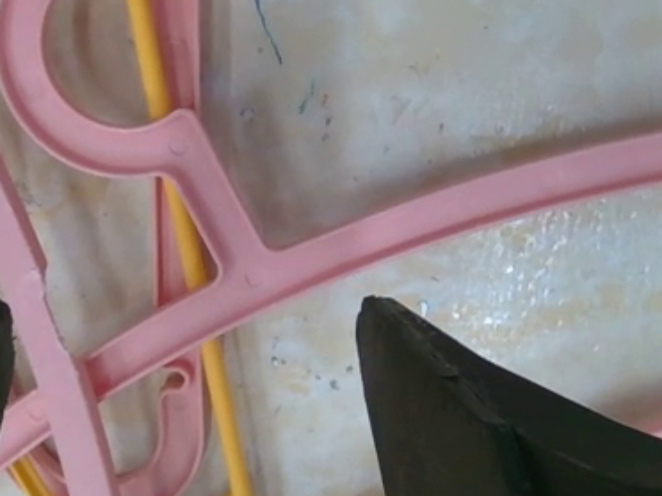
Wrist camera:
- Let me know the depth of the surface at [486, 146]. Answer in centimetres.
- 24.8 centimeters
- What's the depth to the surface at [427, 162] (centimetres)?
- 24.9 centimeters
- Need the closer of the surface at [652, 386] and the surface at [436, 427] to the camera.
- the surface at [436, 427]
- What's the distance to the surface at [540, 432] from the camera position (centimetres)?
- 8.7 centimeters
- Measure the straight-line distance from the surface at [652, 386] to the surface at [540, 432]. Answer in centimetres.
- 19.7 centimeters
- Give the depth of the surface at [137, 320] relative to the camera. Answer in centimetres.
- 26.1 centimeters
- What's the camera's distance to the surface at [602, 6] (centimetres)?
- 23.9 centimeters
